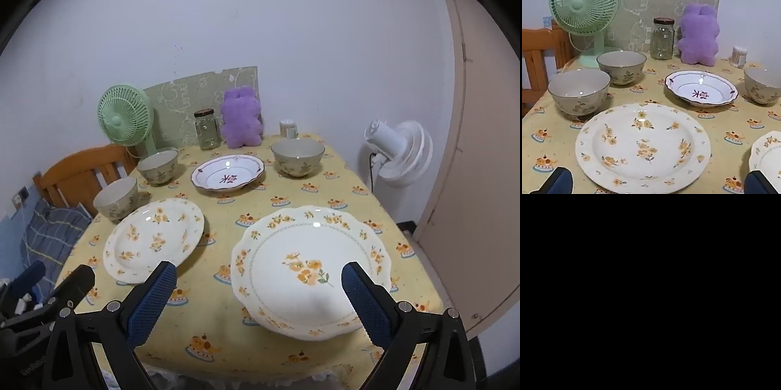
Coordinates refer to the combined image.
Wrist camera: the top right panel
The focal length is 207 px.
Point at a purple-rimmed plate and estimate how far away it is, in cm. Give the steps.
Pixel: (701, 88)
Opposite edges: (664, 83), (738, 94)
Apparent span = sqrt((738 - 664)**2 + (94 - 83)**2) = 75 px
Real span ~ 17.6 cm
Depth = focal length * real span / apparent span = 207 * 17.6 / 75 = 48.6 cm
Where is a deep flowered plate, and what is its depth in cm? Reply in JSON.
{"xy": [642, 148], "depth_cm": 33.2}
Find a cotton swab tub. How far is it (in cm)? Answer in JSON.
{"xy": [739, 57], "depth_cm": 67.8}
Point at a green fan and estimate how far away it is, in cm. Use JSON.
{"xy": [585, 10], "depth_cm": 47.9}
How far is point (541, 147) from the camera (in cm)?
31.4
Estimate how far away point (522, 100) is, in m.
0.860
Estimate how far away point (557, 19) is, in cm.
51.9
